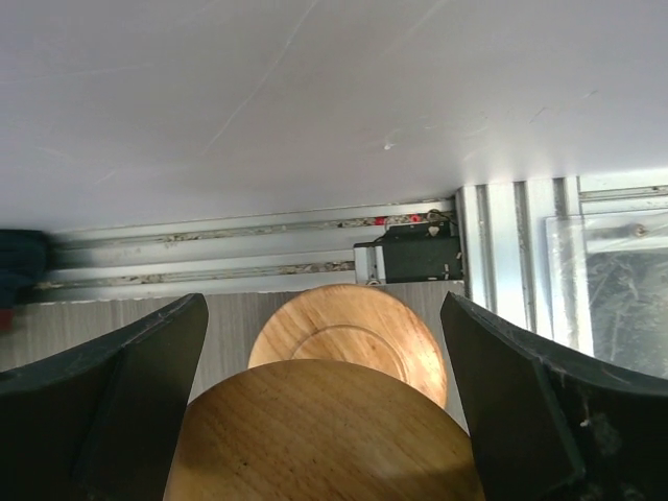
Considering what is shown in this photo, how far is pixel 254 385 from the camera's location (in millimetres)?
119

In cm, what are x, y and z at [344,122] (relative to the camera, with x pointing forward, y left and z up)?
(15.6, -0.6, 5.0)

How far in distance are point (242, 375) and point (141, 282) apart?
289 mm

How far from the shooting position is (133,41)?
0.310 ft

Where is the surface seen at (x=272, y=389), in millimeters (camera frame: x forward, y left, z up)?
(117, 16, -39)

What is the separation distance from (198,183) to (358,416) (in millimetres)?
179

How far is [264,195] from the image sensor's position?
0.291 meters

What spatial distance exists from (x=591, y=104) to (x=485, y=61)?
0.068m

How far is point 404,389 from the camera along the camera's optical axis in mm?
119

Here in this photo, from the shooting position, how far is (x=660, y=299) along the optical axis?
306mm

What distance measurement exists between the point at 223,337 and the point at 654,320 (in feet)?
1.102

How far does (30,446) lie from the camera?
63 mm

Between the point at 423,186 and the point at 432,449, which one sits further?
the point at 423,186

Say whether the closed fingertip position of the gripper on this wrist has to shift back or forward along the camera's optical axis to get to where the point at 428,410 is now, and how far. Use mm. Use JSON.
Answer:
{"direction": "back", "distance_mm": 33}

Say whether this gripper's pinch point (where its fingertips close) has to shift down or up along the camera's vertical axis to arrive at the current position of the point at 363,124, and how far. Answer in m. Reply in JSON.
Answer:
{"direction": "up", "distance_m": 0.069}

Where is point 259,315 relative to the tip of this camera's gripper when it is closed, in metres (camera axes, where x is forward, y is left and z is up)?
(0.191, 0.055, -0.032)

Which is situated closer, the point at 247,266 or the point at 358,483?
the point at 358,483

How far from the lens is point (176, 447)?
0.121 m

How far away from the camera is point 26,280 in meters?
0.353

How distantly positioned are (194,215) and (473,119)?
0.837 feet

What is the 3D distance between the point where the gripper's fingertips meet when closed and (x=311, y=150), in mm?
78

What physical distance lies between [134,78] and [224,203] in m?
0.199

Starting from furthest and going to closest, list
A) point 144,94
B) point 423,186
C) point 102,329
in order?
point 102,329 > point 423,186 > point 144,94

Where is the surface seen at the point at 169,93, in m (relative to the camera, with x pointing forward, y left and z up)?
(0.122, 0.047, 0.048)

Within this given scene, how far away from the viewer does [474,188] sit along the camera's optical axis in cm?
31.9

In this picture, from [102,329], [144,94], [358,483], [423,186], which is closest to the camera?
[358,483]
